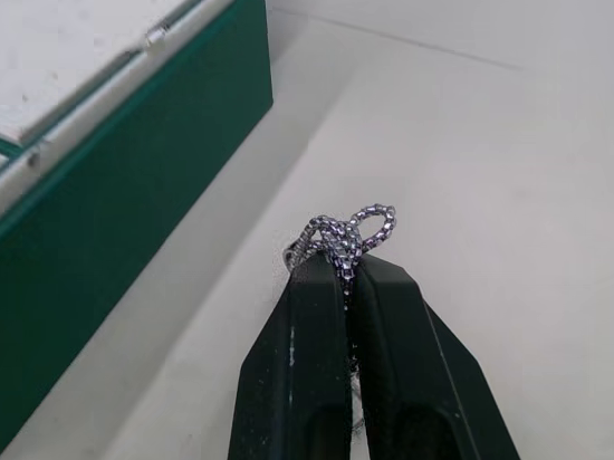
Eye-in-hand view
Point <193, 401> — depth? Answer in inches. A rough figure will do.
Roughly 5 inches.
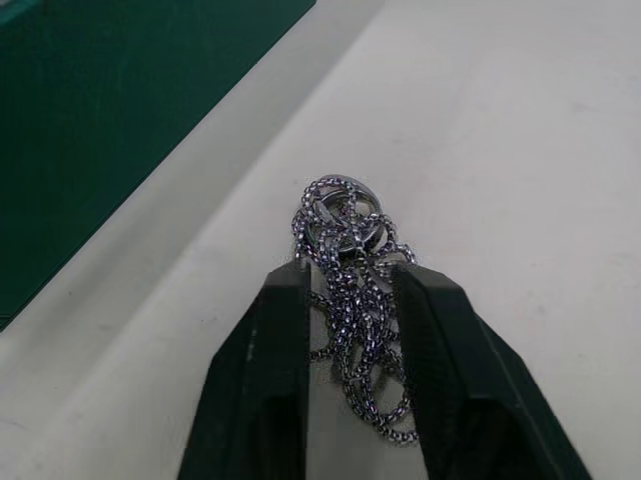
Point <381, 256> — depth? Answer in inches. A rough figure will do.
Roughly 4 inches.
